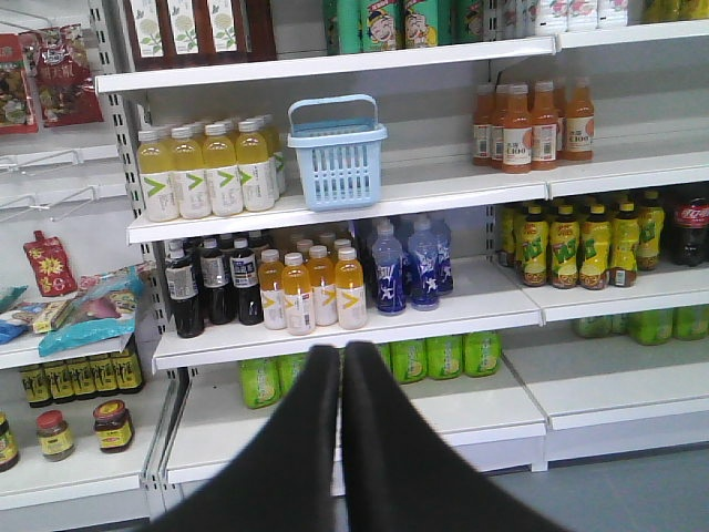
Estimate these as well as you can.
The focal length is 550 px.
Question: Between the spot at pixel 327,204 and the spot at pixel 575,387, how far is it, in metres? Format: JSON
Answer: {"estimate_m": 0.81}

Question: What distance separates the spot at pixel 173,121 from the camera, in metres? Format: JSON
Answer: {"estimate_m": 1.39}

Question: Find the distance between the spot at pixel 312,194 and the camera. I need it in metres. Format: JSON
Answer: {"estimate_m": 1.09}

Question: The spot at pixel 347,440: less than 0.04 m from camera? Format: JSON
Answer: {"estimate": false}

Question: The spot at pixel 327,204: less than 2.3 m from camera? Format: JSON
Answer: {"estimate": true}

